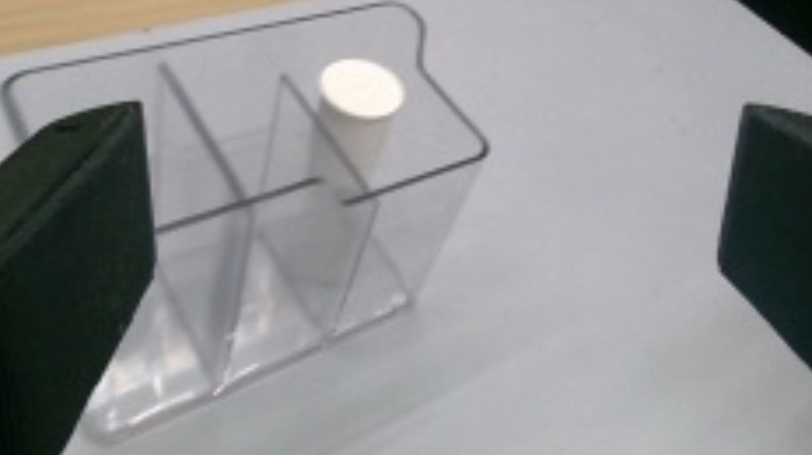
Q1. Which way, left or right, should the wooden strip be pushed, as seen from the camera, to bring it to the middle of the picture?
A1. right

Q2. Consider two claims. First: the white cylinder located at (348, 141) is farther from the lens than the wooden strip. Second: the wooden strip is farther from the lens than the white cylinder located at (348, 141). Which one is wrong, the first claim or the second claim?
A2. the first claim

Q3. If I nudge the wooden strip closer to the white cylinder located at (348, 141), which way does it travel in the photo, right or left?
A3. right

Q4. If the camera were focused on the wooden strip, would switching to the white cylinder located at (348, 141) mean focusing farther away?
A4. no

